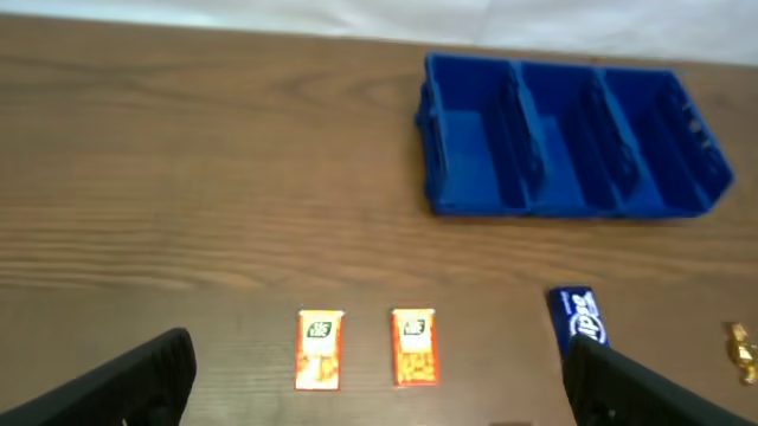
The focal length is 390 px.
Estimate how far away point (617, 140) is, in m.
0.388
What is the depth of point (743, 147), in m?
0.512
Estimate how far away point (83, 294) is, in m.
0.331
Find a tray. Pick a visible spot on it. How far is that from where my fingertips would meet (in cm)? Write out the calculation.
Where the fingertips would meet: pixel (371, 356), depth ≈ 9.6 cm
Tray: pixel (570, 194), depth ≈ 43.5 cm
Forward = object depth − fingertip depth = 43.5 − 9.6 = 33.9 cm
Right of the fingertips ≈ 22.7 cm
Down from the fingertips ≈ -5.8 cm
Total distance = √(forward² + right² + down²) = √(33.9² + 22.7² + (-5.8)²) = 41.2 cm
